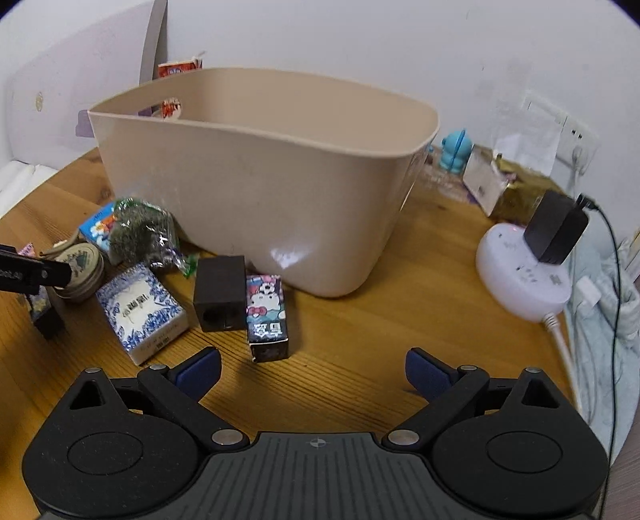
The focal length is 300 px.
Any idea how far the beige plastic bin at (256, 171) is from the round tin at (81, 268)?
Roughly 16.9 cm.
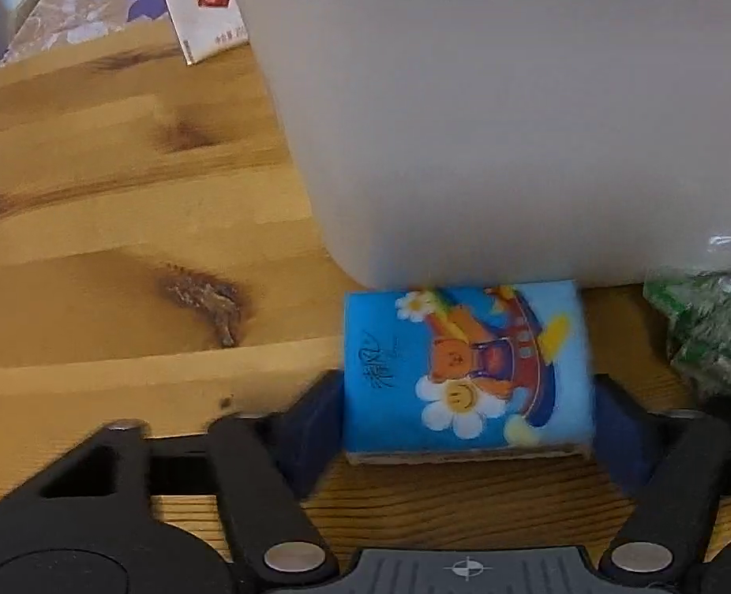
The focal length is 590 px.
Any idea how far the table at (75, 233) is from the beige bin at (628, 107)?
Roughly 21.3 cm.
